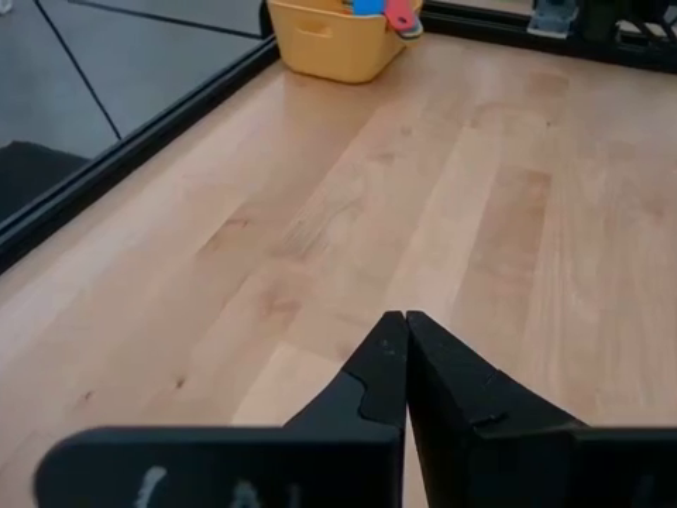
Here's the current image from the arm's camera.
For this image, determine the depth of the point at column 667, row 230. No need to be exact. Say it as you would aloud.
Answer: Three hundred fifty-three millimetres
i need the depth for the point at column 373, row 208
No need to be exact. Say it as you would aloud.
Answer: Three hundred eighty millimetres
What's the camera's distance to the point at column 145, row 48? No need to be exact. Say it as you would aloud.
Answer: Three thousand forty-four millimetres
